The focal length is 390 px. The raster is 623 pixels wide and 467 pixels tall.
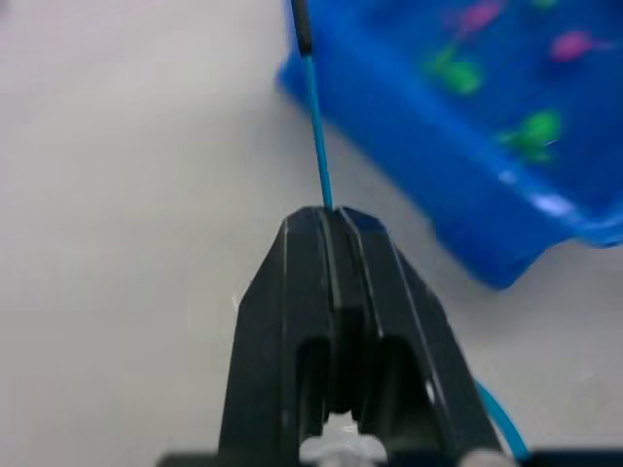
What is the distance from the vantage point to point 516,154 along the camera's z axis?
0.681 feet

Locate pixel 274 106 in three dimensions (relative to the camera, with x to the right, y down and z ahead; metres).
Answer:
(-0.022, -0.075, 0.224)

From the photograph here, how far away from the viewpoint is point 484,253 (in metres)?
0.19

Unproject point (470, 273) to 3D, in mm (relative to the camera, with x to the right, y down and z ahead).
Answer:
(82, 21, 196)

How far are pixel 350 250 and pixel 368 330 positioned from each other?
0.02 metres

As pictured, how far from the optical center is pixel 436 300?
2.54 inches

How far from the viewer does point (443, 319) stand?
0.06 metres

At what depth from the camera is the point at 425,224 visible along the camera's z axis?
8.17 inches

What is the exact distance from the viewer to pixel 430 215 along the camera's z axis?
0.21 m

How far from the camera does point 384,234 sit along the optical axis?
0.07 meters

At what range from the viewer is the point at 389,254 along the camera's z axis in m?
0.07

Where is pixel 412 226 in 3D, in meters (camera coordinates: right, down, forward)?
(0.054, -0.004, 0.207)

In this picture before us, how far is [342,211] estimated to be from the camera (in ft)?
0.26
